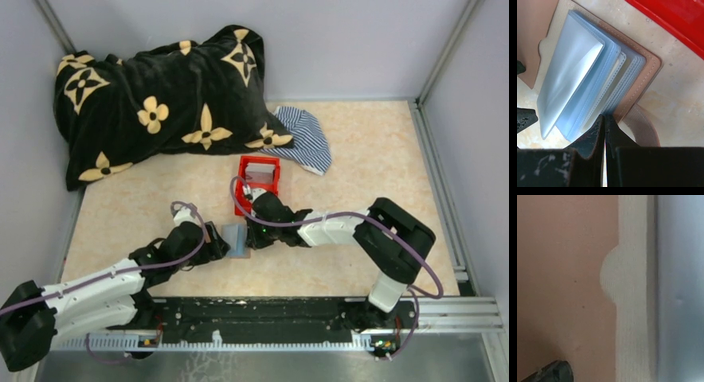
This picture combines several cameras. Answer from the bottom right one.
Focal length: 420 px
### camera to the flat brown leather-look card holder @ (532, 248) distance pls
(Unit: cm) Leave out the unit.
15

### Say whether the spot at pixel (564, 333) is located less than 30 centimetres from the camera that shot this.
yes

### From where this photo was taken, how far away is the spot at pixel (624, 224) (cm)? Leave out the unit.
16

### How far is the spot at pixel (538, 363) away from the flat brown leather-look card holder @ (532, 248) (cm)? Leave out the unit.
4

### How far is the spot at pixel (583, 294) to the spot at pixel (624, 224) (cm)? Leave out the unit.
3

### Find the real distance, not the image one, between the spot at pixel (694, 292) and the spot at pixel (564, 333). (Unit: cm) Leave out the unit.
5

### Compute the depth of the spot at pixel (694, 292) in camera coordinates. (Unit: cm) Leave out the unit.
16

